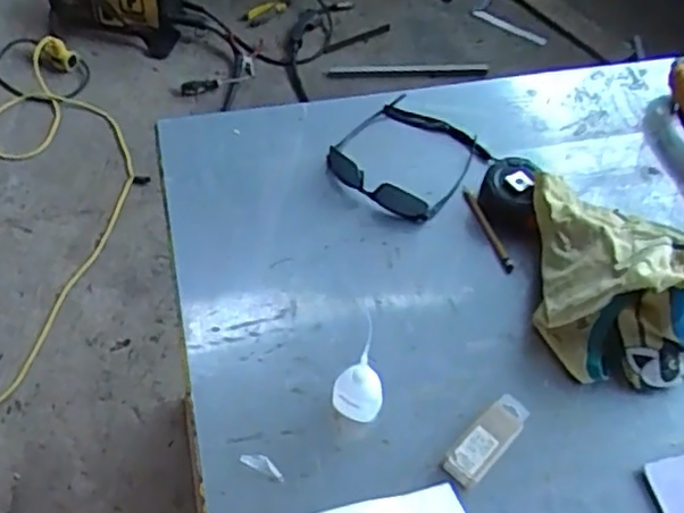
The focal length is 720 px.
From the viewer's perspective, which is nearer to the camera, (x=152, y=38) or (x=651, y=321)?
(x=651, y=321)

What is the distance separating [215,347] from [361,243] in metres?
0.198

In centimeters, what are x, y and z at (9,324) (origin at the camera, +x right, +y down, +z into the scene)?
(-72.0, 14.6, 155.4)

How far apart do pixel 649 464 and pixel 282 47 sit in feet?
5.063

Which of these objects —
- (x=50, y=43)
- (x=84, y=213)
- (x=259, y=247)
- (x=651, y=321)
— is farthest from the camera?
(x=50, y=43)

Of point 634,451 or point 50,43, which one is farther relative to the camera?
point 50,43

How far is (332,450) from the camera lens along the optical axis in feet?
2.148

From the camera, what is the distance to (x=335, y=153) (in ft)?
2.735

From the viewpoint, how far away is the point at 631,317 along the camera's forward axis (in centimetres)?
70.3

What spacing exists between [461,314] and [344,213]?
0.170 metres

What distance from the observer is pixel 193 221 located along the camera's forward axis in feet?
2.560

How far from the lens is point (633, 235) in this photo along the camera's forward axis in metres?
0.784

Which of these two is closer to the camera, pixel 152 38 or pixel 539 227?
pixel 539 227

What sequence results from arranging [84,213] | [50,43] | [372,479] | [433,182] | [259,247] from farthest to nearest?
[50,43], [84,213], [433,182], [259,247], [372,479]

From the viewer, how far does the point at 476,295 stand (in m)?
0.771

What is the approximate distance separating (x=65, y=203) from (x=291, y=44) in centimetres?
75.3

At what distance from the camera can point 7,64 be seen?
1.919 metres

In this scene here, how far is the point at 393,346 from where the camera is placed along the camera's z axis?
72.0 cm

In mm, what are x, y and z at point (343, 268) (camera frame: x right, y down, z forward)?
(2, 13, 771)

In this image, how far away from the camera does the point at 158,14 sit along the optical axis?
197.1 cm

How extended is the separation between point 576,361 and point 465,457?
162mm

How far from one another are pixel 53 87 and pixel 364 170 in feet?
4.488

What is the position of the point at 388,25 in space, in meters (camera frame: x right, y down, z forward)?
(0.144, -0.724, 2.247)
